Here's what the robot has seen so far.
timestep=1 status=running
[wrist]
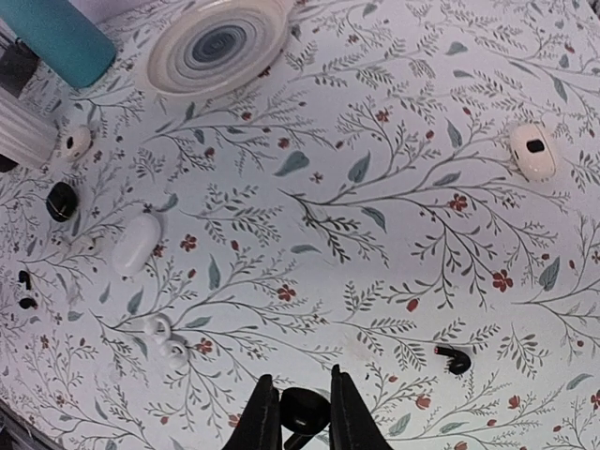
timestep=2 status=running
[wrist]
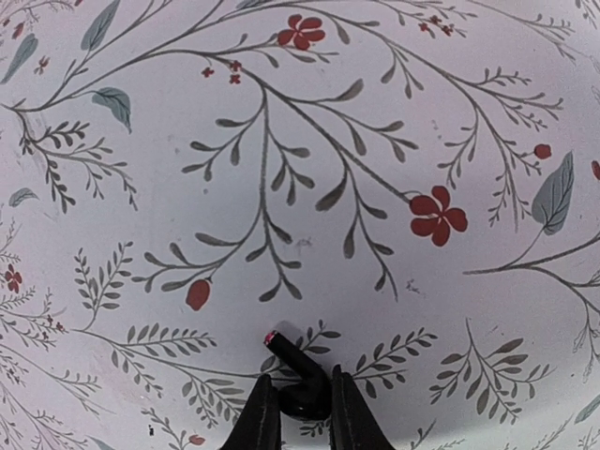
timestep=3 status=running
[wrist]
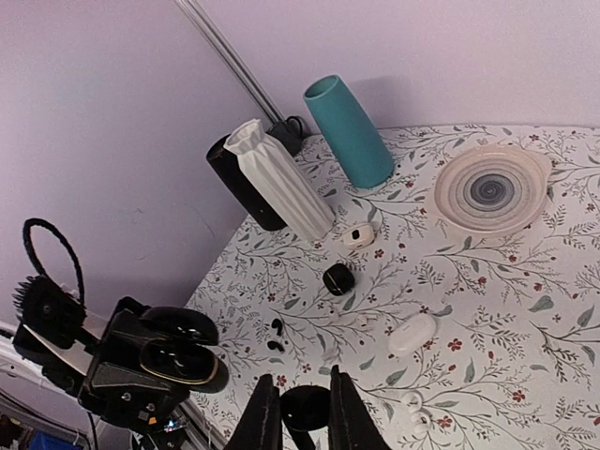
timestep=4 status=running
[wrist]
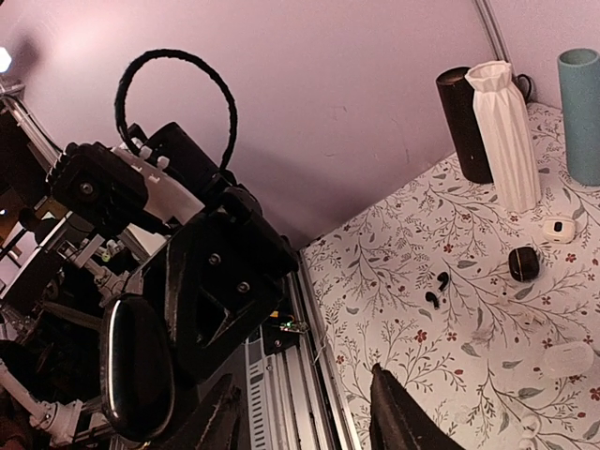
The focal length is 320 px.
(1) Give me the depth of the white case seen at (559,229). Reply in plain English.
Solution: 36.7 cm or so.
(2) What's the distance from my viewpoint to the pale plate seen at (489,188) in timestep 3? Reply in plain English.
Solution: It's about 43.9 cm away.
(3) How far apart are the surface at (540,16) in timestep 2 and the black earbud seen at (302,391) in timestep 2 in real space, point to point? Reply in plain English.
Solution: That's roughly 16.9 cm.
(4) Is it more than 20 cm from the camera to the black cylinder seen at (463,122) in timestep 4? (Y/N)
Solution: Y.
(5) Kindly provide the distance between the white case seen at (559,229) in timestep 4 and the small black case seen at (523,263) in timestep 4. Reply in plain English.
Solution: I'd say 9.0 cm.
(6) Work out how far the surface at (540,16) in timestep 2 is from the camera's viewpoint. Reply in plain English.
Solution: I'd estimate 8.8 cm.
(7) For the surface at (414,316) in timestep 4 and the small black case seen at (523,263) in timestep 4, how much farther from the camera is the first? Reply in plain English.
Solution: 7.8 cm farther.
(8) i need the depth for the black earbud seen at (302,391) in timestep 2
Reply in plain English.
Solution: That's 8.7 cm.
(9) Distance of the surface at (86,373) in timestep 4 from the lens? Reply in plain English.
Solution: Around 239.9 cm.
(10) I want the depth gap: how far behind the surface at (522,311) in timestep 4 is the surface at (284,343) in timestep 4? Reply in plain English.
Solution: About 19.1 cm further away.
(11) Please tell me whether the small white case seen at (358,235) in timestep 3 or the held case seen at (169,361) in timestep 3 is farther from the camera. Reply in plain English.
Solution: Looks like the small white case.
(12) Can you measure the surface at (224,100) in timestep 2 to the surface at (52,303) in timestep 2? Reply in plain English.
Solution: About 10.9 cm.
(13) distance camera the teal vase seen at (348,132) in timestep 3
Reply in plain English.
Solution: That's 52.0 cm.
